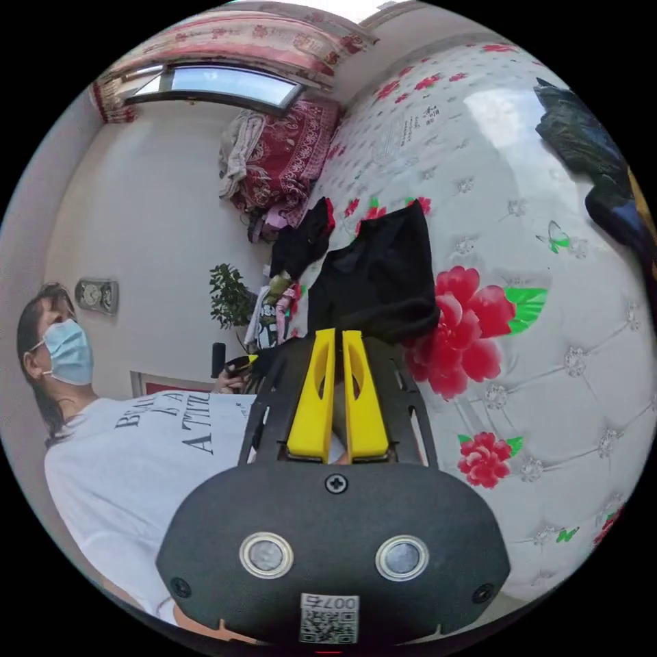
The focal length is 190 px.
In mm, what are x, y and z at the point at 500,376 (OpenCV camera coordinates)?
(241, 55, 207)

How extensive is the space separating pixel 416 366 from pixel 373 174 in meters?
0.68

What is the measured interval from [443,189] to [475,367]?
1.245ft

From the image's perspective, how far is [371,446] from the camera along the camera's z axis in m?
0.06

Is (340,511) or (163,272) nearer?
(340,511)

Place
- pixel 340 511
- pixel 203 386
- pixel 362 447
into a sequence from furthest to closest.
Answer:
pixel 203 386 > pixel 362 447 > pixel 340 511

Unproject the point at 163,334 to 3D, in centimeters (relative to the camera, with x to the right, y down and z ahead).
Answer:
(-157.4, -3.3, 143.4)

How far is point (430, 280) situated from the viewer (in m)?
0.33

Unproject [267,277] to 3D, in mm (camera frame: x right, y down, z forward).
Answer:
(-550, -525, 1592)

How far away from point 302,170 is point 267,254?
2.641 ft

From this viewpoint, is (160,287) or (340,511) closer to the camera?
(340,511)

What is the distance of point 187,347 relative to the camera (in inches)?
61.49

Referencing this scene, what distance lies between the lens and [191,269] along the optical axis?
1403 mm

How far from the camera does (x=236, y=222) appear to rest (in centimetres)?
143.5

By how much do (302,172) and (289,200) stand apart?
0.22m

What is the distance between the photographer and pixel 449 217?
303 millimetres

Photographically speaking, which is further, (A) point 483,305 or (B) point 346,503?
(A) point 483,305

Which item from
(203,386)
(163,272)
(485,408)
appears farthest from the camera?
(203,386)

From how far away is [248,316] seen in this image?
119.9 cm

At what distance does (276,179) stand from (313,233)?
714mm

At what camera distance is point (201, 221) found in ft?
4.31

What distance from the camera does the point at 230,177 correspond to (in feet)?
3.15

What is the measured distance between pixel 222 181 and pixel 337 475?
199.8 cm
